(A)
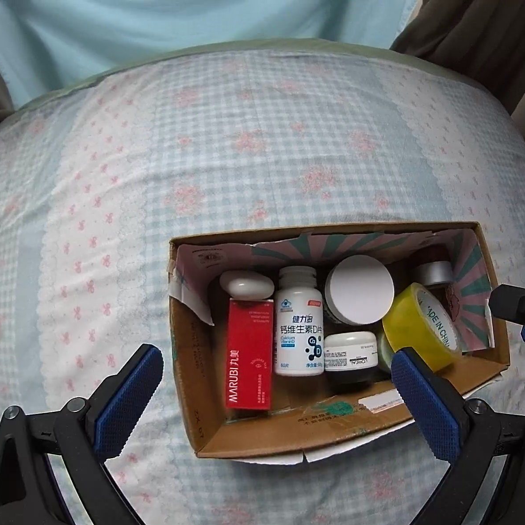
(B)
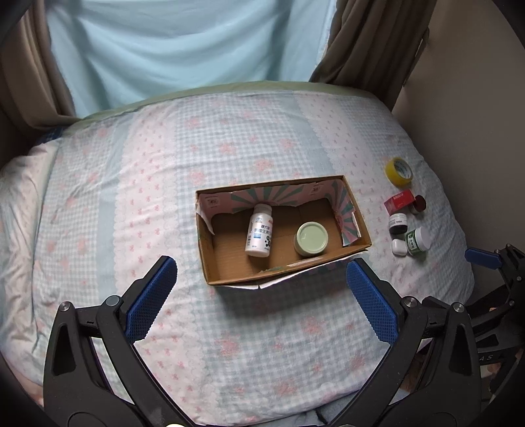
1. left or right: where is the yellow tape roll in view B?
Right
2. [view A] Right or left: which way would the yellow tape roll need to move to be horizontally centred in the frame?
Left
